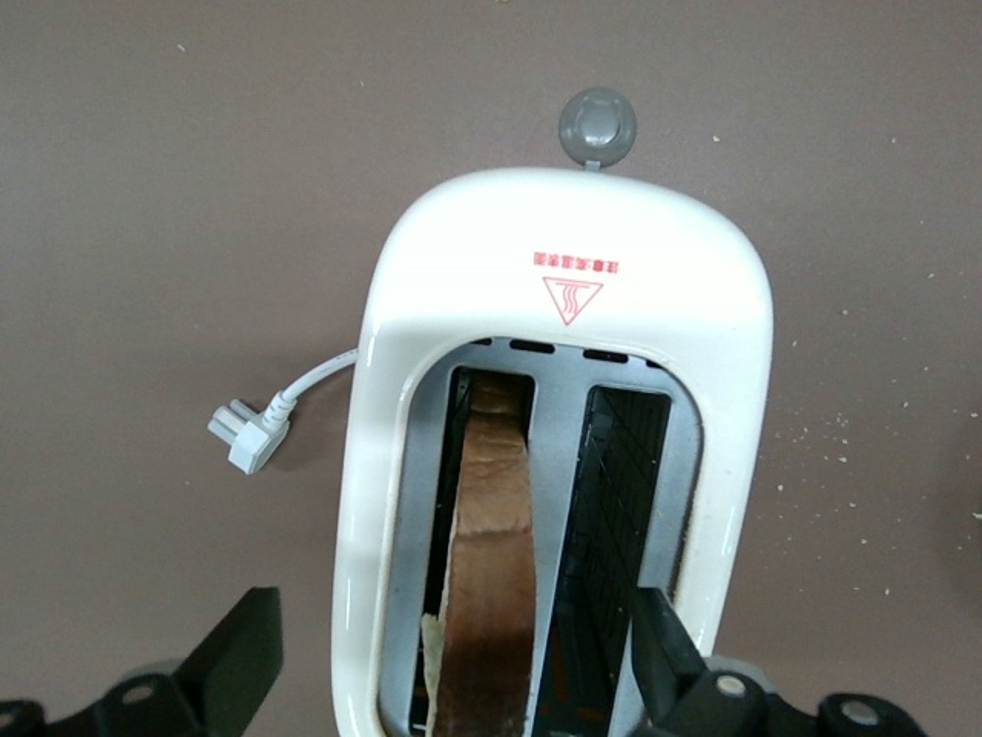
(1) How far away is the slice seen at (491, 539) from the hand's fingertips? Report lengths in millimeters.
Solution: Around 38 mm.
